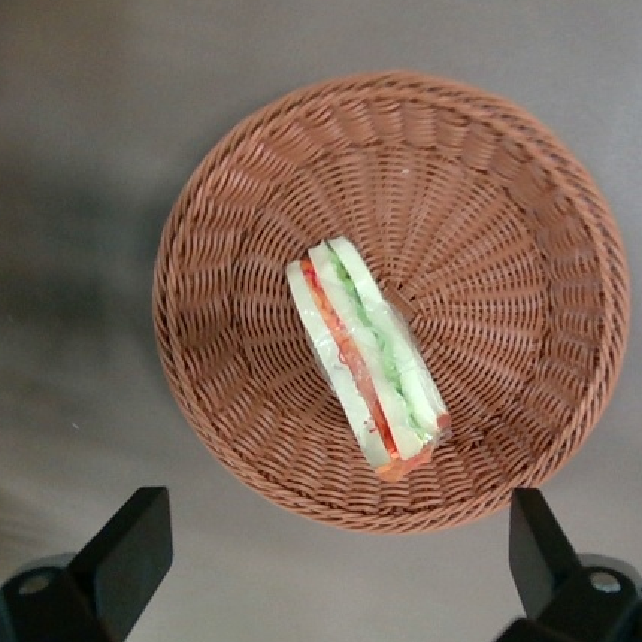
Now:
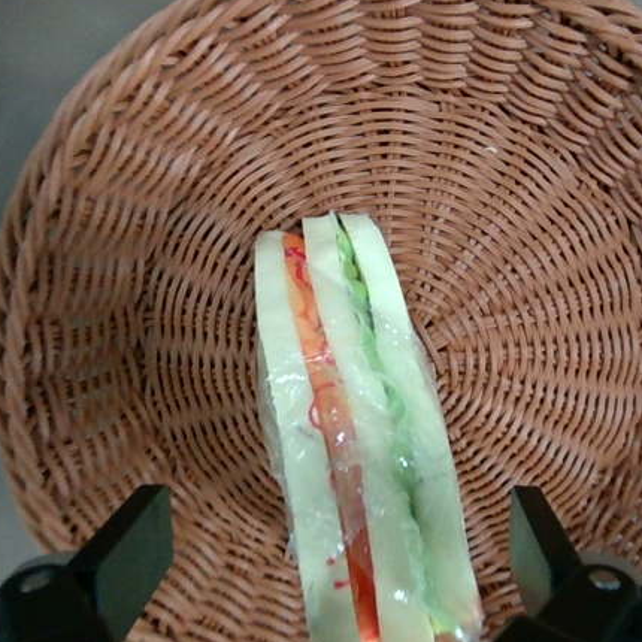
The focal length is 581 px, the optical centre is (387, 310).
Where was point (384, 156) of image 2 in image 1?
[343, 194]
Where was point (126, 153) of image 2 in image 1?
[200, 246]
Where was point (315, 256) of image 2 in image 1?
[320, 270]
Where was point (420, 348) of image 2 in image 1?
[390, 306]
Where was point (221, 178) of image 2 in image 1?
[254, 238]
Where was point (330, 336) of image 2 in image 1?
[340, 314]
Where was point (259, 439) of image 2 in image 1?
[324, 380]
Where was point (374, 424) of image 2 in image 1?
[372, 354]
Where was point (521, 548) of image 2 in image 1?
on the gripper
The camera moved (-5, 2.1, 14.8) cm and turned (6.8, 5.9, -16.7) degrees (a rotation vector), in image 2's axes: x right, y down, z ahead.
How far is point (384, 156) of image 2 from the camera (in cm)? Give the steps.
In image 1: (343, 194)
Lens distortion: small
Corrected for the turn = (343, 194) rotated by (-6.8, -5.9, 16.7) degrees = (309, 246)
Parallax in y = 246 - 156 = 90 px
Pixels from centre = 246 - 310 = -64 px
Depth = (focal length · move down - pixels from centre · move ahead) / parallax = (581 · 2.1 - (-64) · 14.8) / 90 = (1220.1 - (-947.2)) / 90 = 2167.3 / 90 = 24.1 cm
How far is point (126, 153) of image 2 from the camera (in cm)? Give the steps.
In image 1: (200, 246)
Lens distortion: small
Corrected for the turn = (200, 246) rotated by (-6.8, -5.9, 16.7) degrees = (152, 252)
Parallax in y = 252 - 153 = 99 px
Pixels from centre = 252 - 310 = -58 px
Depth = (focal length · move down - pixels from centre · move ahead) / parallax = (581 · 2.1 - (-58) · 14.8) / 99 = (1220.1 - (-858.4)) / 99 = 2078.5 / 99 = 21.0 cm
